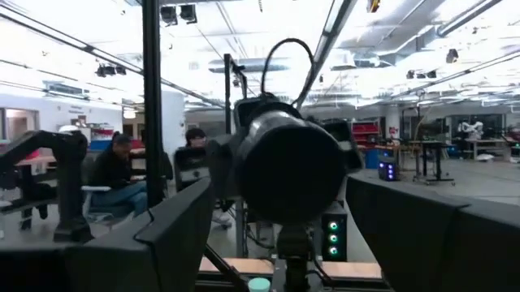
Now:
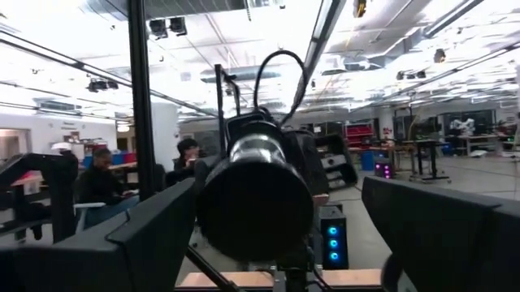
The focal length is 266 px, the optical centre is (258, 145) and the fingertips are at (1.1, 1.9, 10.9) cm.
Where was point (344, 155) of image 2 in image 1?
[351, 144]
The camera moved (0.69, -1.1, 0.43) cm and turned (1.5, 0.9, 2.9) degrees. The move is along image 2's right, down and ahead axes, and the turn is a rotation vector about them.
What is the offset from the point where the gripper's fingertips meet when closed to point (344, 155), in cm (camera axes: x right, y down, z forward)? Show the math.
In image 1: (351, 144)
Lens distortion: small
With the camera's turn undone = (351, 144) rotated by (-1.5, -0.9, -2.9) degrees = (346, 146)
Disparity in y = 146 - 155 = -9 px, too small to triangulate
Depth ≈ 26.4 cm
Right of the camera = (x - centre x) * depth / focal length = (344 - 258) * 26.4 / 266 = 8.5 cm
Down from the camera = (y - centre y) * depth / focal length = (155 - 145) * 26.4 / 266 = 1.0 cm
Offset = (right, down, depth) - fingertips = (8.5, 1.0, 26.4) - (1.1, 1.9, 10.9) = (7.4, -0.9, 15.5) cm
If I closed now, would that point be between the fingertips? no
